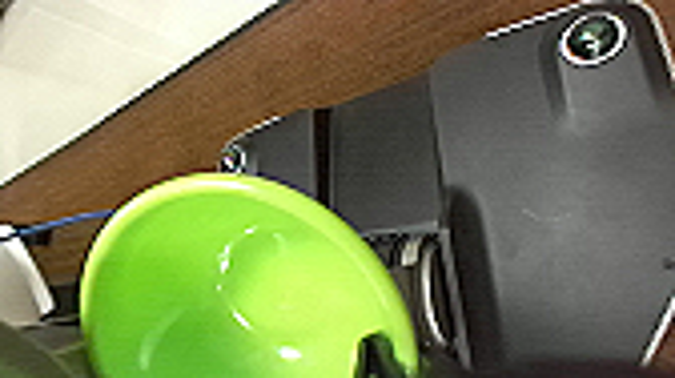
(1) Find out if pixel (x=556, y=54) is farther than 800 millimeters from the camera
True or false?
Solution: False.
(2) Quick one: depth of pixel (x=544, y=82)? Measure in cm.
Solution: Around 40.4 centimeters.
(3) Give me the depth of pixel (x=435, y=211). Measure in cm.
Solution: Around 45.6 centimeters.
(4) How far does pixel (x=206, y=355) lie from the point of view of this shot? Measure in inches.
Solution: Around 6.2 inches.
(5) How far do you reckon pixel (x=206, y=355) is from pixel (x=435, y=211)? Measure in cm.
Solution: Around 35.1 centimeters.
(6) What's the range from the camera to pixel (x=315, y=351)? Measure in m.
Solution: Around 0.151 meters.
